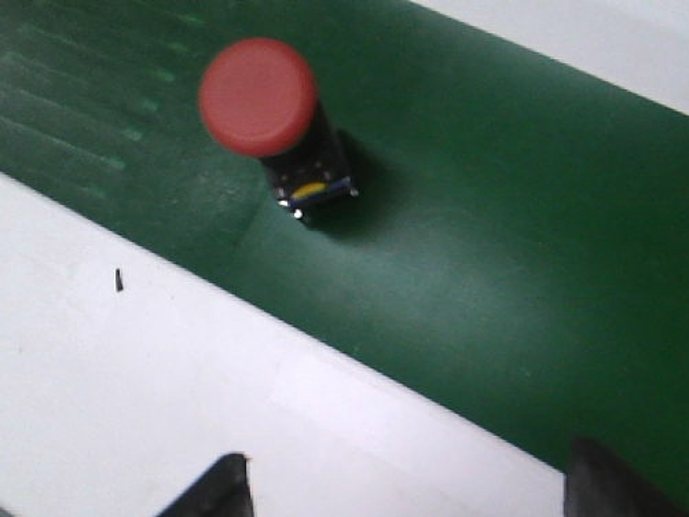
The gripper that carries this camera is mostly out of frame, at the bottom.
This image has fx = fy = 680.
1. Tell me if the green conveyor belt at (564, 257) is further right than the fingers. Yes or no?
yes
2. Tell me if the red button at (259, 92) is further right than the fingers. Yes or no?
no
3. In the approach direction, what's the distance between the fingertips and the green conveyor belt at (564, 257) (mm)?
163 mm along the approach axis.
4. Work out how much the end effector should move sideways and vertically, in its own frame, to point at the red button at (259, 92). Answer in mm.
It's 48 mm to the left and 61 mm up in the gripper's frame.
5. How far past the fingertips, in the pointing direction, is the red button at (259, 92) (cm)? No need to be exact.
12 cm ahead.
